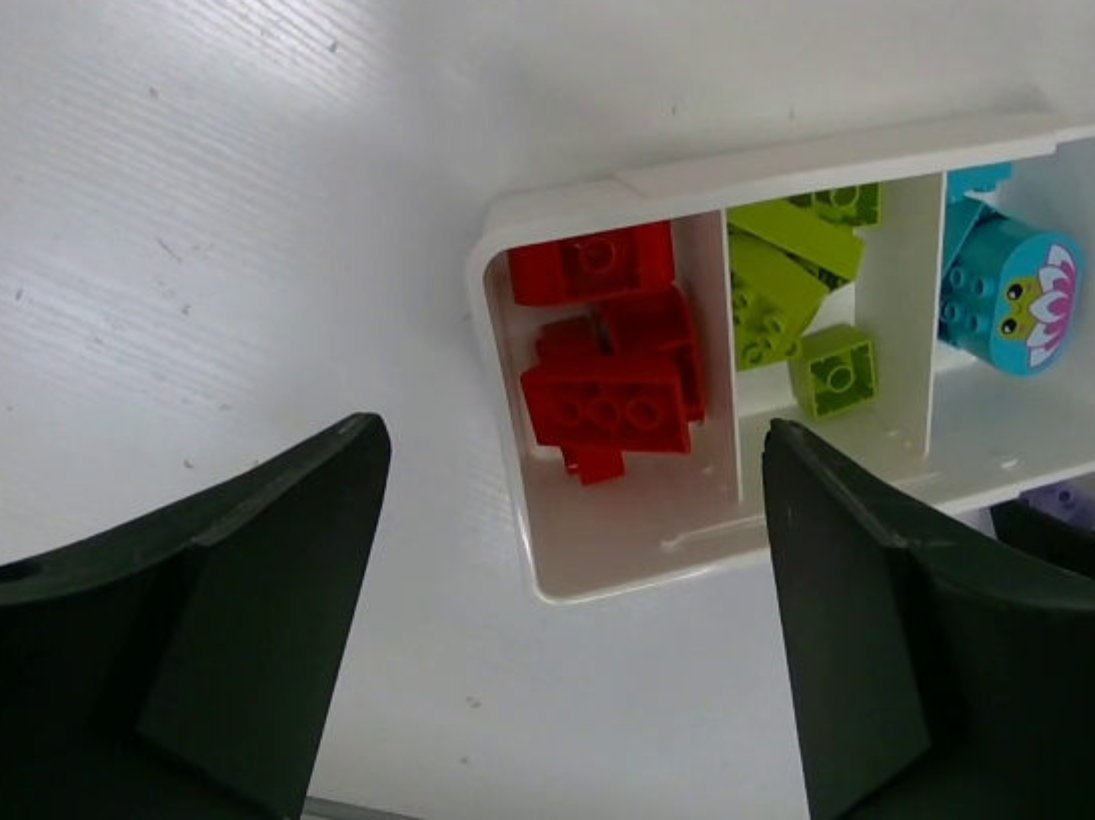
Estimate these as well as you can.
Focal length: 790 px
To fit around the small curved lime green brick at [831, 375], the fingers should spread 3.7 cm.
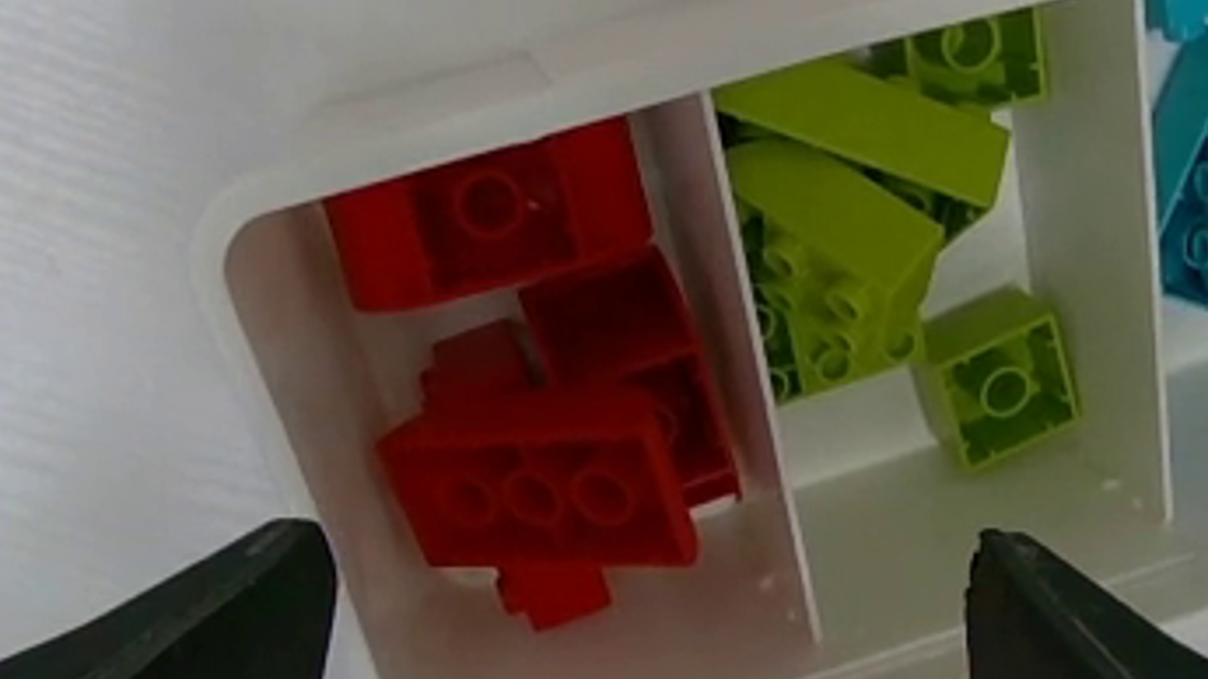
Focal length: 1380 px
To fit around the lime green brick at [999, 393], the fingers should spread 3.6 cm.
